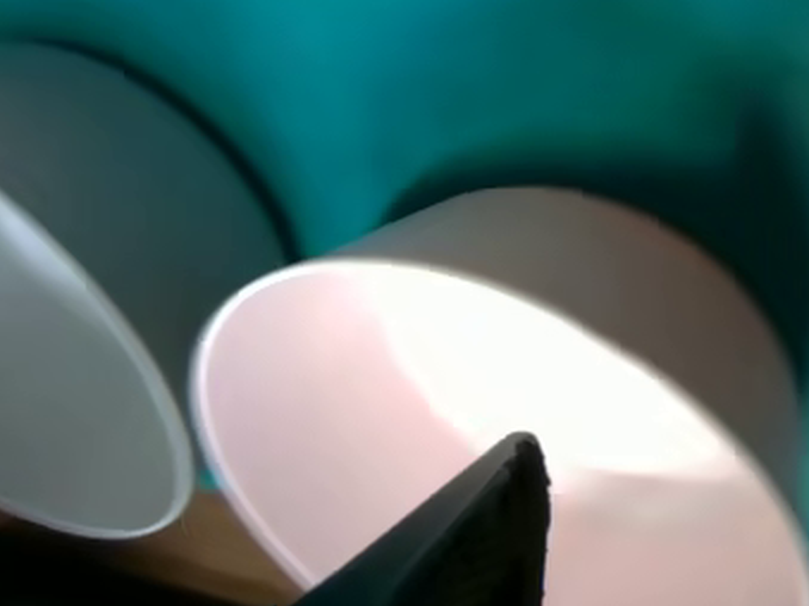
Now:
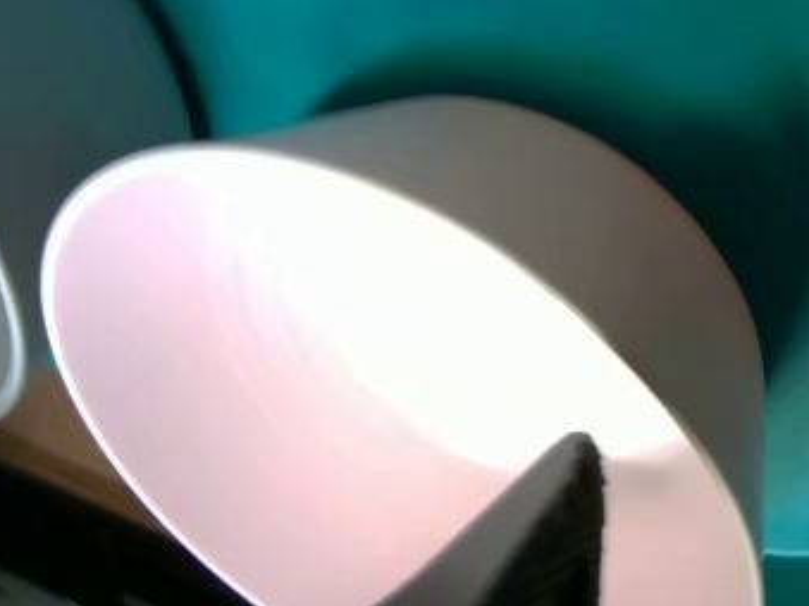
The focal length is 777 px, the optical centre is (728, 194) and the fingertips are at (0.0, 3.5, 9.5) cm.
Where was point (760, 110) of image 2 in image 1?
[739, 147]
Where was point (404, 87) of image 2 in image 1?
[452, 186]
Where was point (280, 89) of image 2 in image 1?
[353, 206]
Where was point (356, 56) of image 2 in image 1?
[410, 168]
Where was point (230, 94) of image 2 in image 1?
[313, 217]
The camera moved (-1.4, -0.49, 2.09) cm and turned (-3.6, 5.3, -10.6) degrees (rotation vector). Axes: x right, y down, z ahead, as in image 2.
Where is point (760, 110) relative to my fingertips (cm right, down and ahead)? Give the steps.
Same point in image 1: (739, 147)
Lens distortion: small
Corrected for the turn = (739, 147) rotated by (3.6, -5.3, 10.6) degrees = (680, 94)
Parallax in x = 680 - 760 = -80 px
Pixels from centre = 680 - 728 = -48 px
Depth = (focal length * move right - pixels from centre * move ahead) / parallax = (777 * (-1.4) - (-48) * 2.09) / (-80) = (-1087.8 - (-100.32)) / (-80) = -987.48 / (-80) = 12.3 cm
Right of the camera = (x - centre x) * depth / focal length = (760 - 728) * 12.3 / 777 = 0.5 cm
Down from the camera = (y - centre y) * depth / focal length = (110 - 194) * 12.3 / 777 = -1.3 cm
From the fingertips = (right, down, depth) - fingertips = (0.5, -1.3, 12.3) - (0.0, 3.5, 9.5) = (0.5, -4.8, 2.8) cm
Between the fingers? no
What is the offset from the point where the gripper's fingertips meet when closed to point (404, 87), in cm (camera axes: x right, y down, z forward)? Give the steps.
Same point in image 1: (452, 186)
Lens distortion: small
Corrected for the turn = (452, 186) rotated by (3.6, -5.3, 10.6) degrees = (378, 76)
Parallax in x = 378 - 404 = -26 px
Pixels from centre = 378 - 728 = -350 px
Depth = (focal length * move right - pixels from centre * move ahead) / parallax = (777 * (-1.4) - (-350) * 2.09) / (-26) = (-1087.8 - (-731.5)) / (-26) = -356.3 / (-26) = 13.7 cm
Right of the camera = (x - centre x) * depth / focal length = (404 - 728) * 13.7 / 777 = -5.7 cm
Down from the camera = (y - centre y) * depth / focal length = (87 - 194) * 13.7 / 777 = -1.9 cm
From the fingertips = (right, down, depth) - fingertips = (-5.7, -1.9, 13.7) - (0.0, 3.5, 9.5) = (-5.7, -5.4, 4.2) cm
Between the fingers? no
